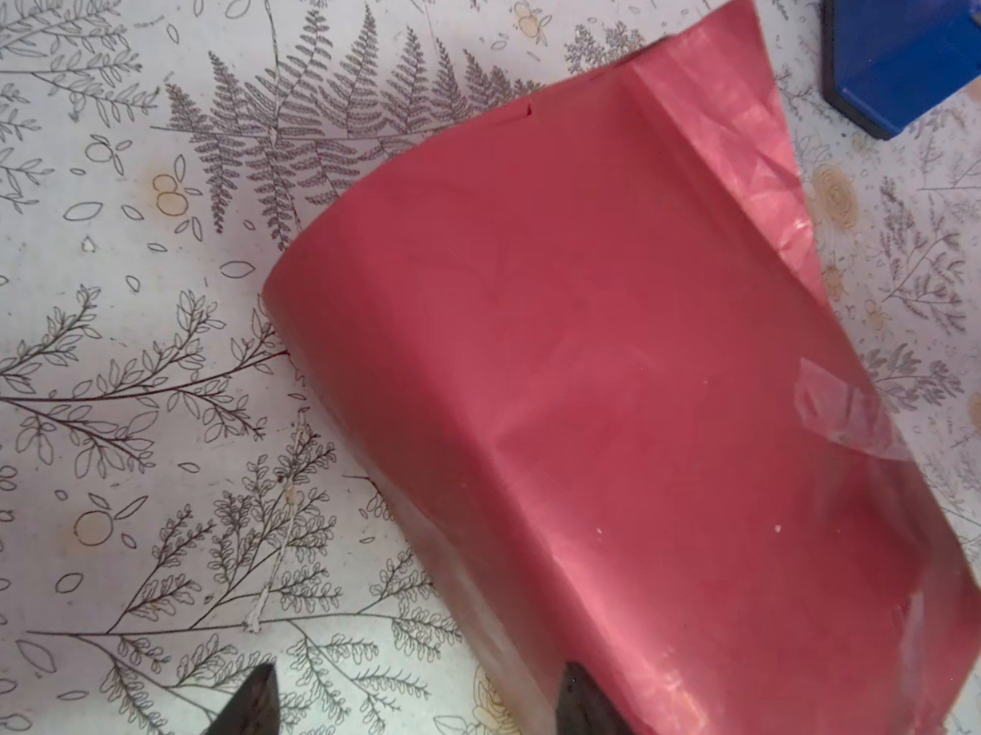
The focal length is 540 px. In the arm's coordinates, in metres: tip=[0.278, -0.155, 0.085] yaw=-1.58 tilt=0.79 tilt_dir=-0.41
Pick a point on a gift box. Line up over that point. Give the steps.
Gift box: at (574, 352)
Spot straight below the gripper: (320, 626)
Gap right in the image ≈ 0.037 m
Gap up in the image ≈ 0.062 m
Image right, in the arm's axes = (cos(yaw), sin(yaw)) = (cos(-1.58), sin(-1.58)) = (-0.009, -1.000)
Image up, in the arm's axes = (-sin(yaw), cos(yaw)) = (1.000, -0.009)
Move = gap right * image right + gap up * image up = 0.037 * (-0.009, -1.000) + 0.062 * (1.000, -0.009) = (0.062, -0.038) m
Target = tip + move = (0.278, -0.155) + (0.062, -0.038) = (0.340, -0.193) m
Length of the move = sqrt(0.062^2 + (-0.038)^2) = 0.073 m
Lined up to begin with (within 0.02 m)? 0.073 >= 0.02, so no
